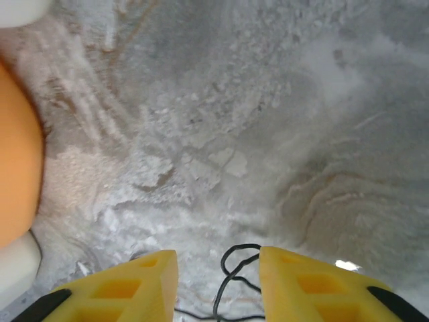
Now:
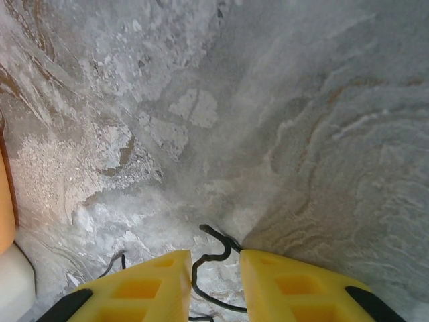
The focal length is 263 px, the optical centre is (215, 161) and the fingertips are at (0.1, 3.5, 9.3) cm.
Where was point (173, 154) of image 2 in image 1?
[205, 188]
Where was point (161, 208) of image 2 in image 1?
[185, 224]
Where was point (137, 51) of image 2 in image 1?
[191, 112]
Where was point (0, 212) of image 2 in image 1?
[26, 199]
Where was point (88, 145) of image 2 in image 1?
[130, 164]
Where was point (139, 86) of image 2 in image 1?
[187, 135]
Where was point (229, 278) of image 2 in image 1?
[234, 286]
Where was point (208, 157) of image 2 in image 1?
[233, 196]
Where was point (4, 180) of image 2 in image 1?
[37, 173]
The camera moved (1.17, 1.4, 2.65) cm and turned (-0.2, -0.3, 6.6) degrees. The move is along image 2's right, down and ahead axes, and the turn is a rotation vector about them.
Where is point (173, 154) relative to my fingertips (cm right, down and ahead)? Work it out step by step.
Same point in image 1: (205, 188)
Lens distortion: small
Without the rotation = (205, 188) rotated by (0.2, 0.3, -6.6) degrees = (209, 188)
Disparity in x = 209 − 173 = 36 px
Pixels from centre = 209 − 215 = -6 px
Depth = (focal length × move right − pixels from centre × move ahead) ÷ disparity = (263 × 1.17 − (-6) × 2.65) ÷ 36 = (307.71 − (-15.9)) ÷ 36 = 323.61 ÷ 36 = 9.0 cm
Right of the camera = (x − centre x) × depth ÷ focal length = (173 − 215) × 9.0 ÷ 263 = -1.4 cm
Down from the camera = (y − centre y) × depth ÷ focal length = (154 − 161) × 9.0 ÷ 263 = -0.2 cm
Offset = (right, down, depth) − fingertips = (-1.4, -0.2, 9.0) − (0.1, 3.5, 9.3) = (-1.5, -3.7, -0.3) cm
Between the fingers? no
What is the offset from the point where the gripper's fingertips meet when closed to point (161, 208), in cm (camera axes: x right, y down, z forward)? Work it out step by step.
Same point in image 1: (185, 224)
Lens distortion: small
Without the rotation = (185, 224) rotated by (0.2, 0.3, -6.6) degrees = (194, 226)
Disparity in x = 194 − 161 = 33 px
Pixels from centre = 194 − 215 = -21 px
Depth = (focal length × move right − pixels from centre × move ahead) ÷ disparity = (263 × 1.17 − (-21) × 2.65) ÷ 33 = (307.71 − (-55.65)) ÷ 33 = 363.36 ÷ 33 = 11.0 cm
Right of the camera = (x − centre x) × depth ÷ focal length = (161 − 215) × 11.0 ÷ 263 = -2.3 cm
Down from the camera = (y − centre y) × depth ÷ focal length = (208 − 161) × 11.0 ÷ 263 = 2.0 cm
Offset = (right, down, depth) − fingertips = (-2.3, 2.0, 11.0) − (0.1, 3.5, 9.3) = (-2.4, -1.5, 1.7) cm
Between the fingers? no
